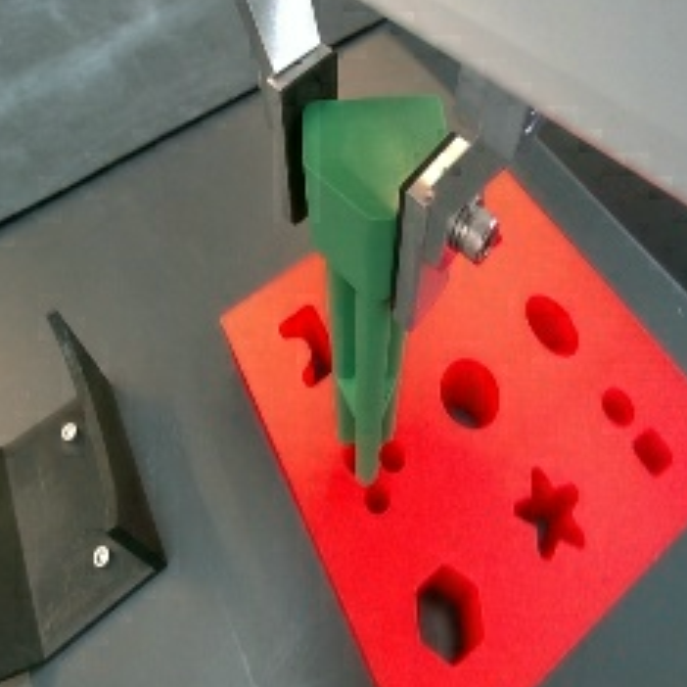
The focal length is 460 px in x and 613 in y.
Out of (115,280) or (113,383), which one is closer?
(113,383)

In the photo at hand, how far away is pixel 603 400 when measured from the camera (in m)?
0.282

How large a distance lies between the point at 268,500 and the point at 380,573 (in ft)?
0.315

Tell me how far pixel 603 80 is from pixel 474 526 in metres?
0.211

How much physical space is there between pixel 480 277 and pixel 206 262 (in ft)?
0.722

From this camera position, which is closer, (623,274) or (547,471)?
(547,471)

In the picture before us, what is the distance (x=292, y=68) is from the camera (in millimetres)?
126

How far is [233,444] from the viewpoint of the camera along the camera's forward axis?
320 mm

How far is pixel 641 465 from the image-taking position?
258mm

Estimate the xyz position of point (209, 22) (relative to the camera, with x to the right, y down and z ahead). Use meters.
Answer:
(-0.131, -0.237, 0.443)

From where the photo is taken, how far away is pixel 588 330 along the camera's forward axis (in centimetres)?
29.3

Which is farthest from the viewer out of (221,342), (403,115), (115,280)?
(115,280)

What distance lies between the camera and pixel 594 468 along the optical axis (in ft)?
0.846

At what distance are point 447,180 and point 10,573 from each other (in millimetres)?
313

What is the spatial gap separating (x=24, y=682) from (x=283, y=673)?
152 mm

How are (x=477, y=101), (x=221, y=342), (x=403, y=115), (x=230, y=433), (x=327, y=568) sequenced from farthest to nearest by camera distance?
(x=221, y=342), (x=230, y=433), (x=327, y=568), (x=403, y=115), (x=477, y=101)

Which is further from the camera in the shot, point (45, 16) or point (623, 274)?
point (45, 16)

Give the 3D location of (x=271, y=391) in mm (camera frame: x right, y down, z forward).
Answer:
(-44, 22, 280)

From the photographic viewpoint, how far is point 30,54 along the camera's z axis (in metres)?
0.399

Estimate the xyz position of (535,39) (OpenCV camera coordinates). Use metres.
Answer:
(0.029, -0.034, 0.069)

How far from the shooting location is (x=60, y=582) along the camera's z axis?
0.278 metres

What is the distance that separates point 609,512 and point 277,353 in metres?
0.200

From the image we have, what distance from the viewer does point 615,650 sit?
0.266 metres
